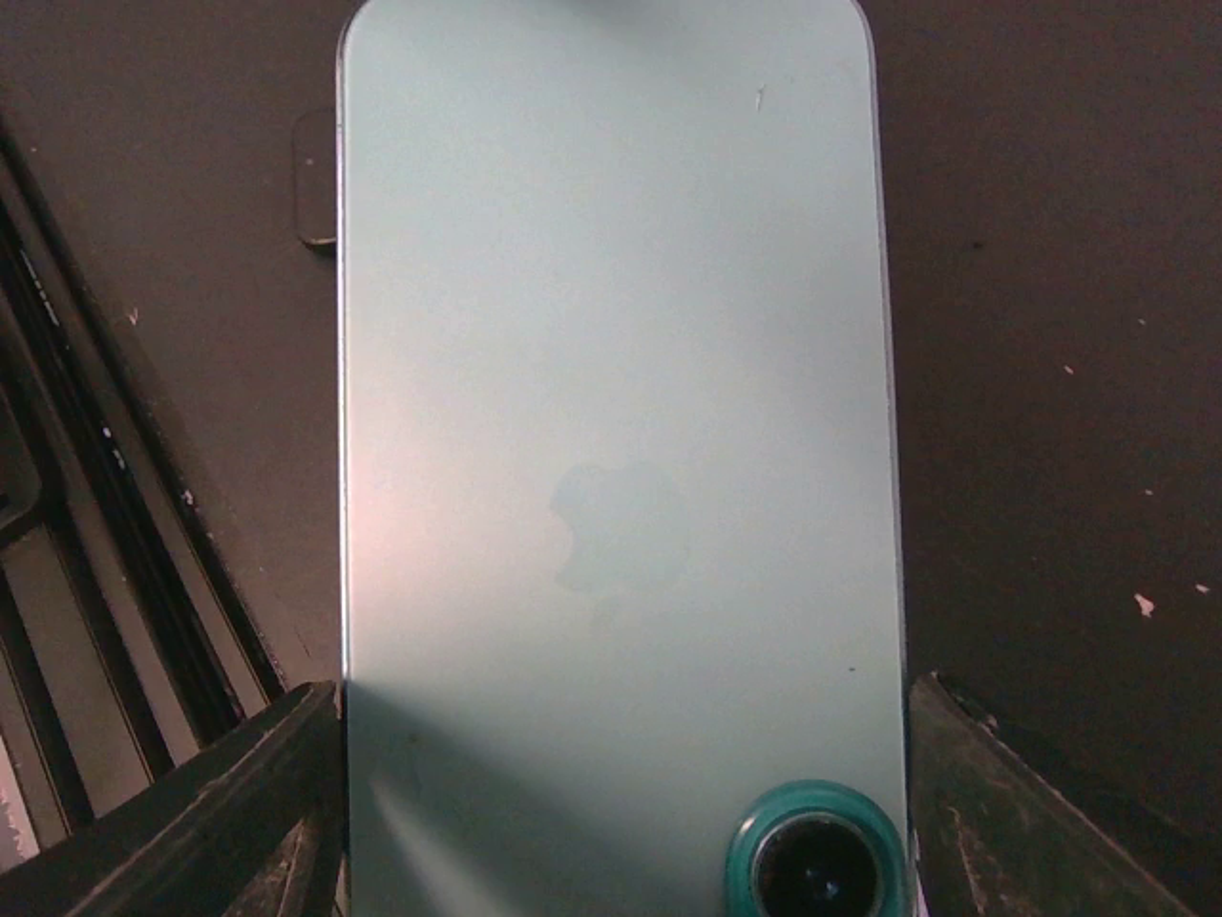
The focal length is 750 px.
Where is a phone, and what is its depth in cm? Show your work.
Location: (625, 621)
Opposite edges: (343, 463), (894, 453)
Apparent span = √((894 − 343)² + (463 − 453)²) = 551 px
True span ≈ 6.8 cm
Distance from the camera = focal length × true span / apparent span = 750 × 6.8 / 551 = 9.3 cm
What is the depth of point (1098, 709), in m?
0.22
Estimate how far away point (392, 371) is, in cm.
9.3
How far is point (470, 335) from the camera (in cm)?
9.3
